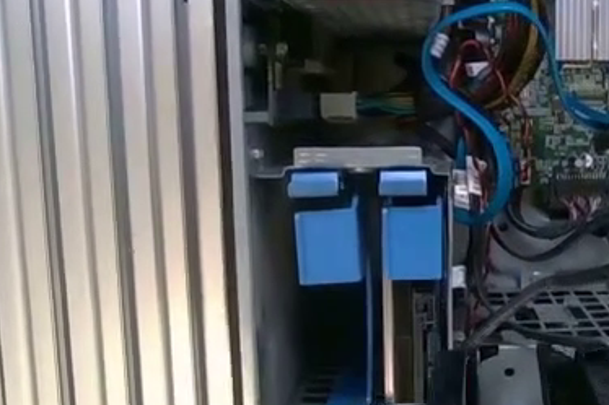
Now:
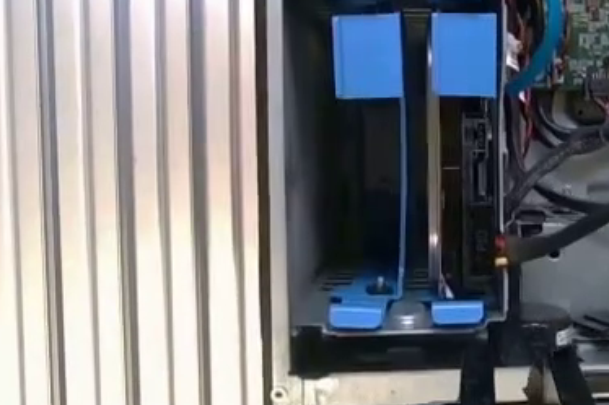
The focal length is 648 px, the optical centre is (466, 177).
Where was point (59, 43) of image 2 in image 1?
[58, 146]
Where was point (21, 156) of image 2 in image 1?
[28, 251]
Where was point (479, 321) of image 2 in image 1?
out of view
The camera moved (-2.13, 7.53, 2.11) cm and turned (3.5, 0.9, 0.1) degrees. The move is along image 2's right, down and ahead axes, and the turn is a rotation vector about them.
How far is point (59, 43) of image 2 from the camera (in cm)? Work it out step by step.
Same point in image 1: (58, 146)
Lens distortion: small
Without the rotation = (58, 146) rotated by (-3.5, -0.9, -0.1) degrees = (44, 186)
Disparity in y = 186 − 43 = 143 px
Pixels from centre = 186 − 177 = 9 px
Depth = (focal length × move down − pixels from centre × move ahead) / disparity = (648 × 7.53 − 9 × 2.11) / 143 = (4879.44 − 18.99) / 143 = 4860.45 / 143 = 34.0 cm
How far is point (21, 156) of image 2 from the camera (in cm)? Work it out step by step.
Same point in image 1: (28, 251)
Lens distortion: too large to triangulate
Depth by eye ≈ 33.7 cm
